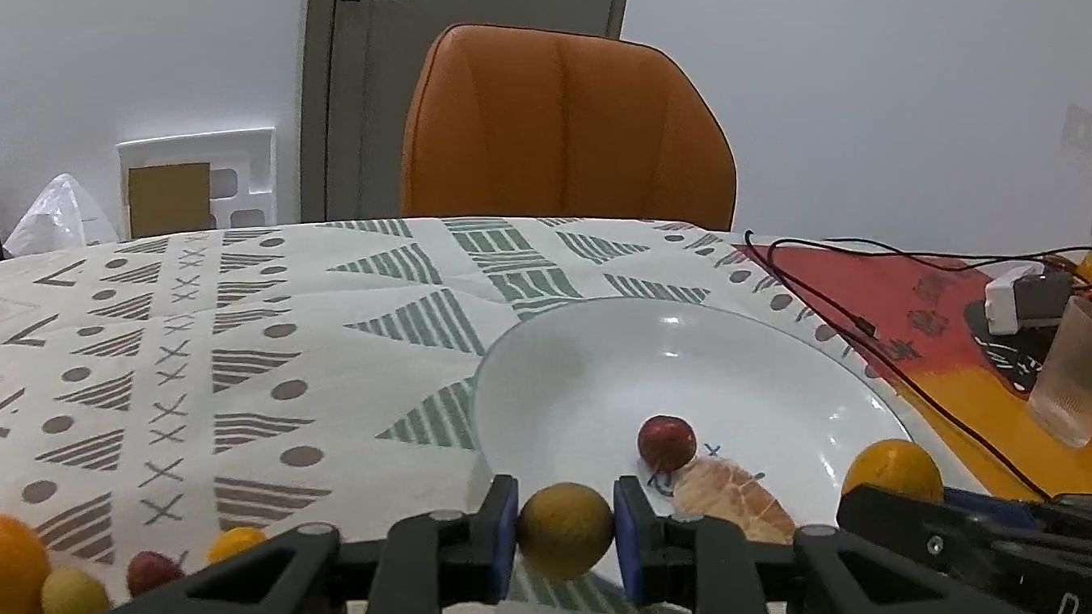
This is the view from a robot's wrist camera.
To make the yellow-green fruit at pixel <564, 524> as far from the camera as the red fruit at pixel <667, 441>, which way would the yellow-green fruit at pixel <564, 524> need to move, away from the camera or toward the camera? away from the camera
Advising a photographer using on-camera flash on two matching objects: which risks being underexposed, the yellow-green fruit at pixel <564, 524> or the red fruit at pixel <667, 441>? the red fruit
